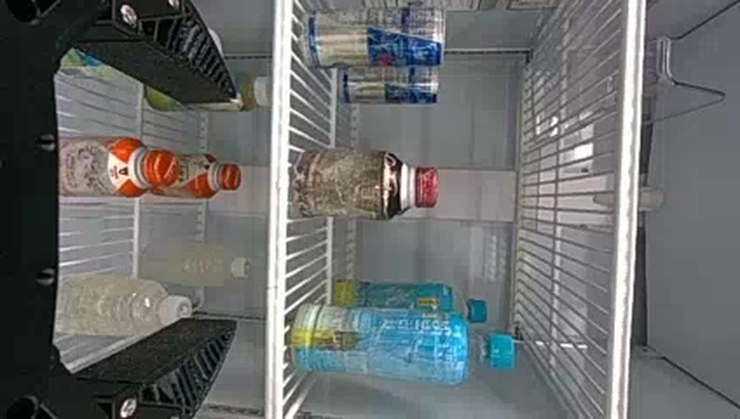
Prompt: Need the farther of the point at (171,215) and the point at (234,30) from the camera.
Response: The point at (171,215).

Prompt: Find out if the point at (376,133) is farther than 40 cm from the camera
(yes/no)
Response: Yes.

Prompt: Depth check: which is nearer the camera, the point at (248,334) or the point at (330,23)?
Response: The point at (330,23).

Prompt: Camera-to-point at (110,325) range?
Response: 39.3 cm.

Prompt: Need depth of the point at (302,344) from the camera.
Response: 34.9 cm.

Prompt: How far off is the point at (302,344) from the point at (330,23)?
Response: 29.6 cm.

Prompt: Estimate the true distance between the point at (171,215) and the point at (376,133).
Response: 37.6 cm.

